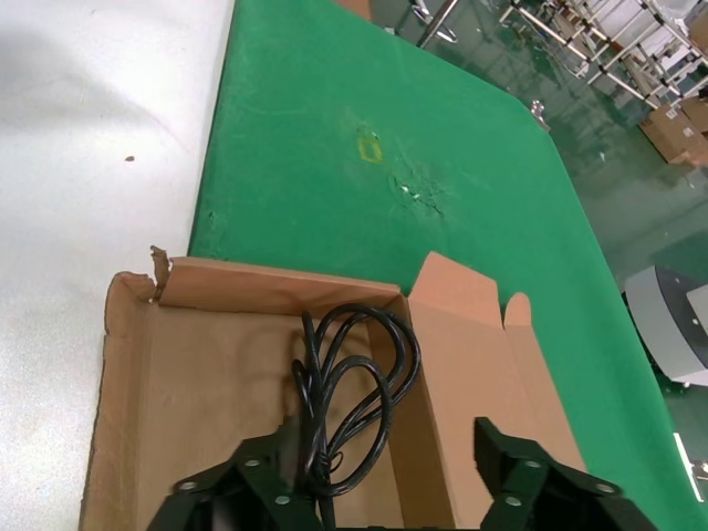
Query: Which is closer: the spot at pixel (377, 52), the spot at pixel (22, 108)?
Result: spot at pixel (22, 108)
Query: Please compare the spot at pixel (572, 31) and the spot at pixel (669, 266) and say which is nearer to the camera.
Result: spot at pixel (669, 266)
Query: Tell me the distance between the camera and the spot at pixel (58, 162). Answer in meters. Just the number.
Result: 0.321
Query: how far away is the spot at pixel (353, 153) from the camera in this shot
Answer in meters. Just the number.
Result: 0.493
